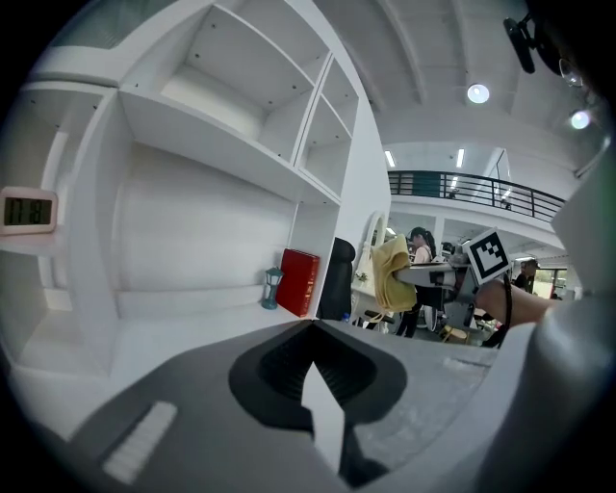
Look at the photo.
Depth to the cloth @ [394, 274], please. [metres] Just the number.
0.25
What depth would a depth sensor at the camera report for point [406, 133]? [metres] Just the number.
3.06
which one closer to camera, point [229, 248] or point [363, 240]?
point [229, 248]
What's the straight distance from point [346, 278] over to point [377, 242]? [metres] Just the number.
1.02
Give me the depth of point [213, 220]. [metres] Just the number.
0.45
